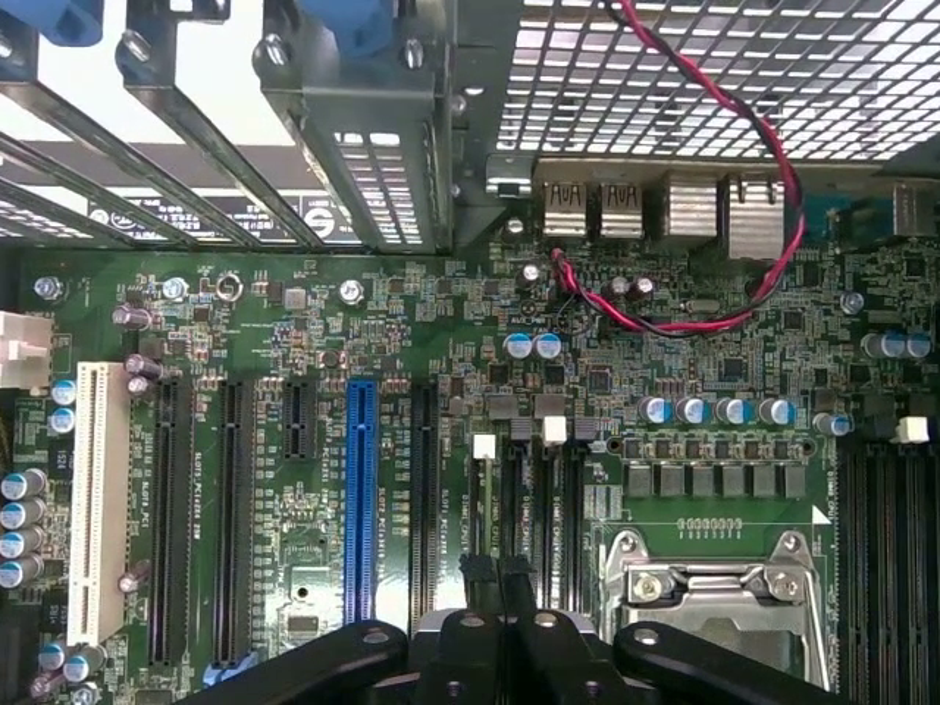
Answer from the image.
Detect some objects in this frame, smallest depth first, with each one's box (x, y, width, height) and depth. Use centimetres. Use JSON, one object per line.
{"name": "white plastic connector", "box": [66, 363, 65, 282], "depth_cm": 17.6}
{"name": "cylindrical capacitor", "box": [125, 354, 39, 26], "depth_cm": 17.9}
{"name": "cylindrical capacitor", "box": [63, 645, 44, 38], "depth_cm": 18.0}
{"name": "cylindrical capacitor", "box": [112, 304, 41, 26], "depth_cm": 18.1}
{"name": "black memory slot", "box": [213, 380, 40, 287], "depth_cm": 18.4}
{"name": "blue expansion slot", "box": [344, 379, 35, 245], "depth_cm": 18.4}
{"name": "black memory slot", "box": [148, 377, 44, 288], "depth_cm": 18.6}
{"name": "cylindrical capacitor", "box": [637, 397, 31, 27], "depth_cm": 18.6}
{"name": "cylindrical capacitor", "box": [504, 333, 29, 27], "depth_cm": 18.7}
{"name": "cylindrical capacitor", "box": [676, 397, 30, 27], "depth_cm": 18.7}
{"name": "cylindrical capacitor", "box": [715, 398, 31, 26], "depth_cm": 18.7}
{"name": "cylindrical capacitor", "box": [758, 400, 35, 24], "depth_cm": 18.8}
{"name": "black memory slot", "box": [410, 383, 31, 250], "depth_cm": 18.9}
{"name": "cylindrical capacitor", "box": [861, 332, 45, 26], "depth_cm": 19.0}
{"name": "cylindrical capacitor", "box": [812, 413, 41, 25], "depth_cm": 19.2}

